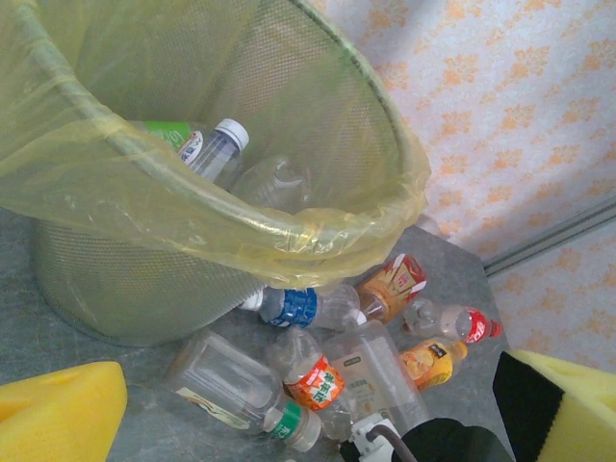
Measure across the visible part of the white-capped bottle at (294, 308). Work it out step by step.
Real size ≈ 13.9 cm
Endpoints: (254, 310), (359, 306)
Apparent size = √((359 - 254)² + (310 - 306)²) = 105 px
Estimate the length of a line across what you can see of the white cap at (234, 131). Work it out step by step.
Real size ≈ 3.1 cm
Endpoints: (221, 121), (248, 143)
Apparent size = √((248 - 221)² + (143 - 121)²) = 35 px
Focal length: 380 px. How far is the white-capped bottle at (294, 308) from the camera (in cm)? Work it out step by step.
Distance from the camera = focal length · real size / apparent size = 380 · 13.9 / 105 = 50.3 cm
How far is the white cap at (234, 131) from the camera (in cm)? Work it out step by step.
Distance from the camera = focal length · real size / apparent size = 380 · 3.1 / 35 = 33.7 cm
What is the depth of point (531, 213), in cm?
79.0
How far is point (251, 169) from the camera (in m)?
0.367
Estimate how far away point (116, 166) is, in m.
0.152
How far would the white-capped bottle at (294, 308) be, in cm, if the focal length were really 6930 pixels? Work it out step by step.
Distance from the camera = focal length · real size / apparent size = 6930 · 13.9 / 105 = 917.4 cm
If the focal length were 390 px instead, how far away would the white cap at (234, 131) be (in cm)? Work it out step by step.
Distance from the camera = focal length · real size / apparent size = 390 · 3.1 / 35 = 34.5 cm
